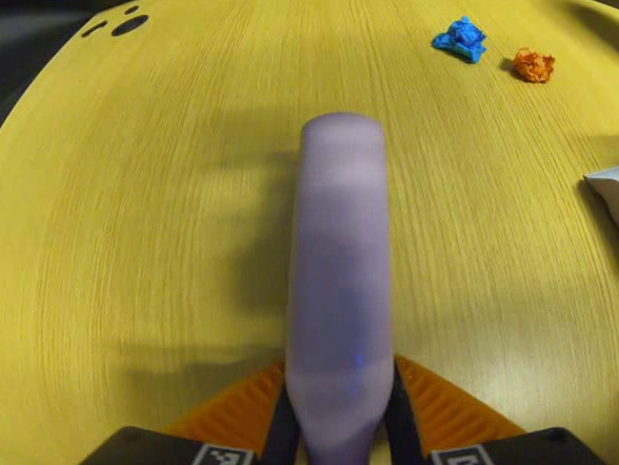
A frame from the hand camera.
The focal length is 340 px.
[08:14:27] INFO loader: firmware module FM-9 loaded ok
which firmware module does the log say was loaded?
FM-9
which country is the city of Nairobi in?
Nairobi is in Kenya.
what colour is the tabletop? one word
Yellow
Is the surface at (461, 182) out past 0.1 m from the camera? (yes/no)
Yes
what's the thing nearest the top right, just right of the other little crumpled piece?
a crumpled orange scrap
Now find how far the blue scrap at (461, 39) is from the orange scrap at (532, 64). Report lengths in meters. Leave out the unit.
0.063
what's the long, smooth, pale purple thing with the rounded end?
It's a long rounded object held in the gripper, but I can't tell exactly what it is.
